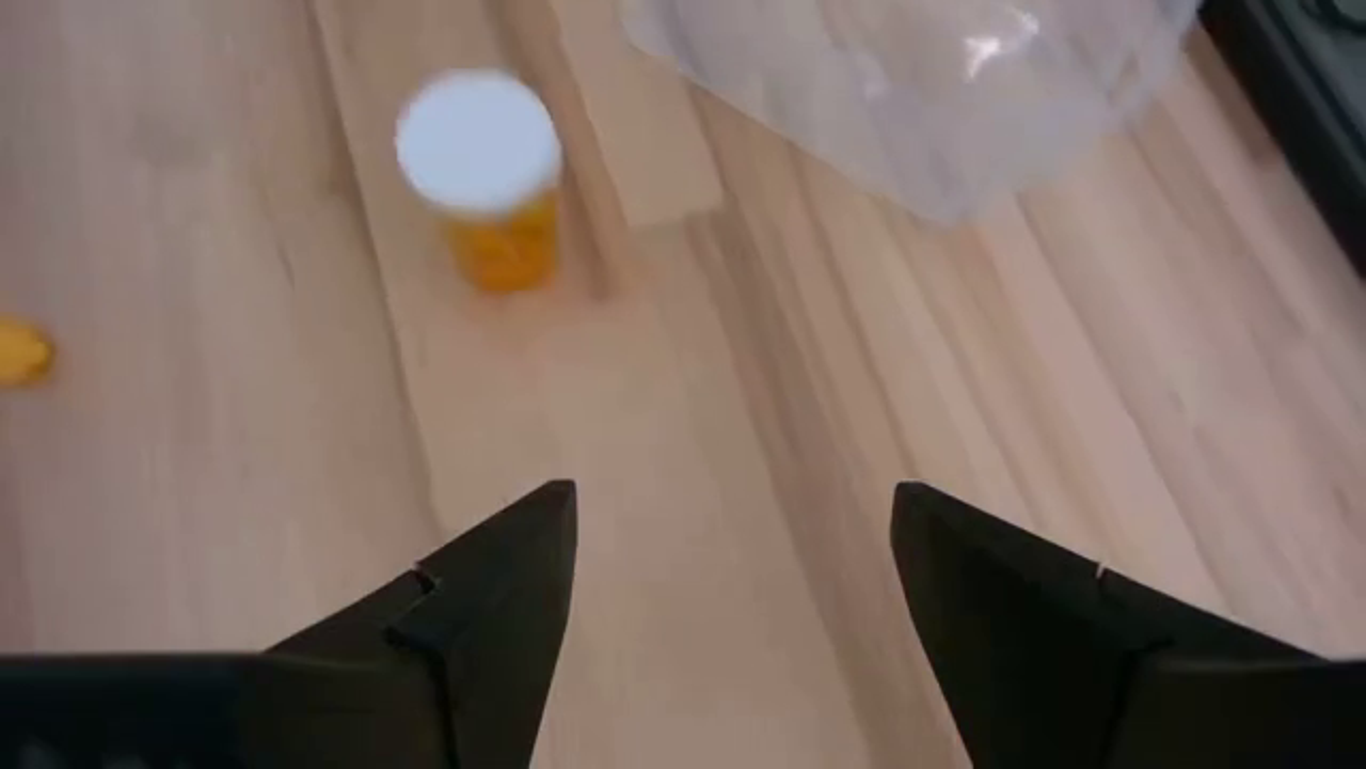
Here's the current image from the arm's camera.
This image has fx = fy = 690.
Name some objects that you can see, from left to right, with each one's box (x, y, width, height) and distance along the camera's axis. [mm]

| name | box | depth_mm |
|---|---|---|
| small yellow object | [395, 70, 168, 223] | 197 |
| clear plastic bag | [625, 0, 575, 222] | 297 |
| black plastic tray | [1202, 0, 164, 276] | 298 |

